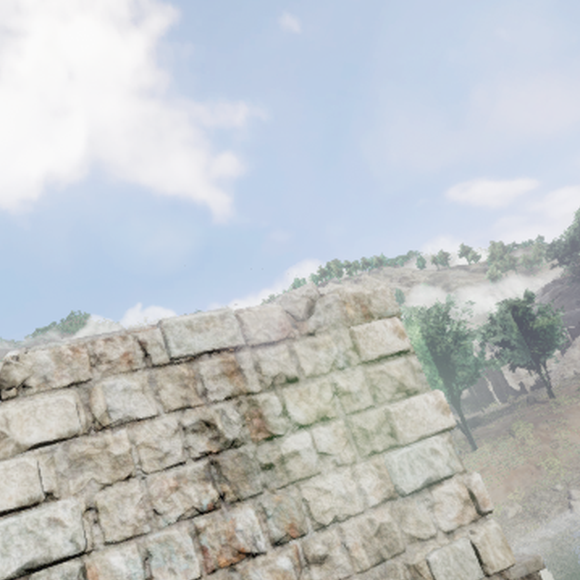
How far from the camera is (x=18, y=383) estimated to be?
379 centimetres

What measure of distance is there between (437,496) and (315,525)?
1345 mm

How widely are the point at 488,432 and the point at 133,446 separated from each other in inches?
1957

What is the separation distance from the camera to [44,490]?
3.63m

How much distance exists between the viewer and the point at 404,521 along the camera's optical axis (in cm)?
494

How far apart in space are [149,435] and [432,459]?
109 inches

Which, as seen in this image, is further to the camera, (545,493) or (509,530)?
(545,493)

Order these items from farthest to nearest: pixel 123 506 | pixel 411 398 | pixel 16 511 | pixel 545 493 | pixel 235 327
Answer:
1. pixel 545 493
2. pixel 411 398
3. pixel 235 327
4. pixel 123 506
5. pixel 16 511

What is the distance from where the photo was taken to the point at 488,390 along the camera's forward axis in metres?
71.2

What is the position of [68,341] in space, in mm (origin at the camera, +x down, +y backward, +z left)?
(463, -4177, 1901)

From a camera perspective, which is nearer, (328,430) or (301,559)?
(301,559)

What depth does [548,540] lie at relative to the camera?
33.0m

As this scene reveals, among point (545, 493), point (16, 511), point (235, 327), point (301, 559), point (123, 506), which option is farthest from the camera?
point (545, 493)

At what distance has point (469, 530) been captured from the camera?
17.0ft

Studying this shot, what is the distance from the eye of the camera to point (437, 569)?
15.9ft

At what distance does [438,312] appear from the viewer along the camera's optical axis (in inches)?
1763

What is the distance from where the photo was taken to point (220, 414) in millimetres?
4513

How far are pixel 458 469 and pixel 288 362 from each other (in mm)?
2009

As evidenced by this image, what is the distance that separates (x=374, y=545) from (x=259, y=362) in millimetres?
1848

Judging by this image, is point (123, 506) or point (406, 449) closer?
point (123, 506)

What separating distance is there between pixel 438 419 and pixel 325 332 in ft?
4.69

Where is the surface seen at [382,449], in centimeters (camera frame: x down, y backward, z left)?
(154, -513, -83)

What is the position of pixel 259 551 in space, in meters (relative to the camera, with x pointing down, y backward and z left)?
(2.13, -4.20, 0.28)
